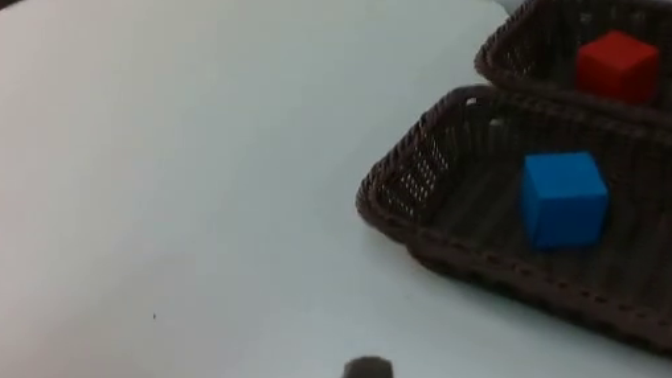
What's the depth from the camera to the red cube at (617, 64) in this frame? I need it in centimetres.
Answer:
approx. 68.6 cm
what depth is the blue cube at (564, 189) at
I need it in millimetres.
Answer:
approx. 570 mm
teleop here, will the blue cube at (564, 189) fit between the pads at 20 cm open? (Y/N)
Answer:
Y
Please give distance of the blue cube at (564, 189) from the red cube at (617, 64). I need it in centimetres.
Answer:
approx. 17.3 cm
